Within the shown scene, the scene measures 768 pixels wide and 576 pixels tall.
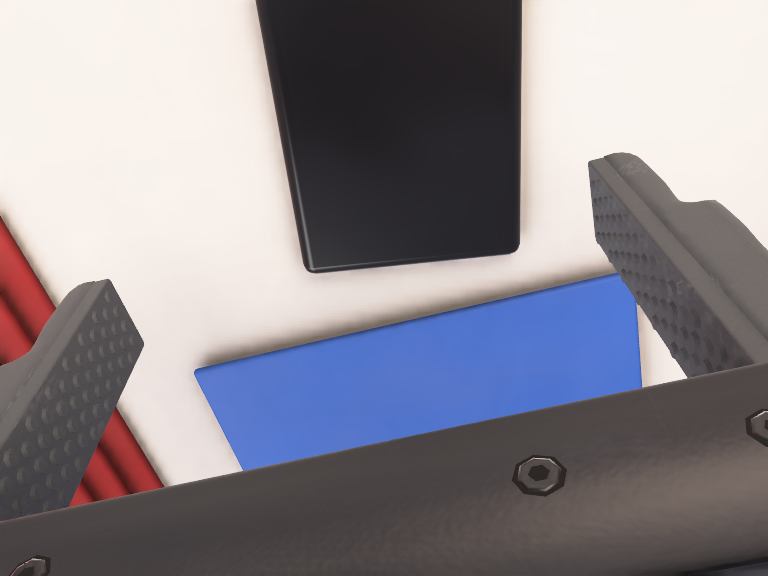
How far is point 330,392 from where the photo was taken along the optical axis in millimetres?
235

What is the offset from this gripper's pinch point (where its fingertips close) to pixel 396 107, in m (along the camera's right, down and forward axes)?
(0.011, -0.042, 0.026)

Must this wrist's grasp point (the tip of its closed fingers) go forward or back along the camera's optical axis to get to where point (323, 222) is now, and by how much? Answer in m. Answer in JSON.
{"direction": "forward", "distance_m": 0.043}

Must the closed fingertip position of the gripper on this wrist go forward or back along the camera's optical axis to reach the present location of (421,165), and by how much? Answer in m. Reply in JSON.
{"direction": "forward", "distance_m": 0.035}

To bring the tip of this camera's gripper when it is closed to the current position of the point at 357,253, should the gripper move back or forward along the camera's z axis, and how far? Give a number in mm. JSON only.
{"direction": "forward", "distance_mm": 49}

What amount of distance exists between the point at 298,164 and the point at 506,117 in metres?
0.06

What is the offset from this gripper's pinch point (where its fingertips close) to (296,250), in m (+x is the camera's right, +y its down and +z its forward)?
(-0.020, -0.005, 0.057)

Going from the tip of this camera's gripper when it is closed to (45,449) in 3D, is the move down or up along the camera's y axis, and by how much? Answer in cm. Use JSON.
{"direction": "down", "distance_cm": 3.6}

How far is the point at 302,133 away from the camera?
0.606 feet

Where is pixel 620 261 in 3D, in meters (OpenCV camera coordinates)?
(0.047, -0.005, 0.134)

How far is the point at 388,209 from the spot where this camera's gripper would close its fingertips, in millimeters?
45

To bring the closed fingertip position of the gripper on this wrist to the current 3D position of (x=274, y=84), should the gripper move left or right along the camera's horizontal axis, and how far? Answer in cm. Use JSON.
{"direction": "left", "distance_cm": 2.2}

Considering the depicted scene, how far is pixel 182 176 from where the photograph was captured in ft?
0.65

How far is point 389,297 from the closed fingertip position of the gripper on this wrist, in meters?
0.07

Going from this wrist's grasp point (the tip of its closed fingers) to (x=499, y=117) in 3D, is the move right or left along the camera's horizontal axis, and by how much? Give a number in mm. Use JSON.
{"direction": "right", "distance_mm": 39}

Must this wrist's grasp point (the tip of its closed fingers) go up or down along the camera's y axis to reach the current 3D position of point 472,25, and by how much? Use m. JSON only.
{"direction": "up", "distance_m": 0.060}

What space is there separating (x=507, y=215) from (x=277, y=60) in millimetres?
79

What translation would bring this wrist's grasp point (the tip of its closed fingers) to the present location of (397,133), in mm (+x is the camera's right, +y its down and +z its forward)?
(11, -36, 30)

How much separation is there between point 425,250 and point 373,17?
0.225ft

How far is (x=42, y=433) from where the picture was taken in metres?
0.12
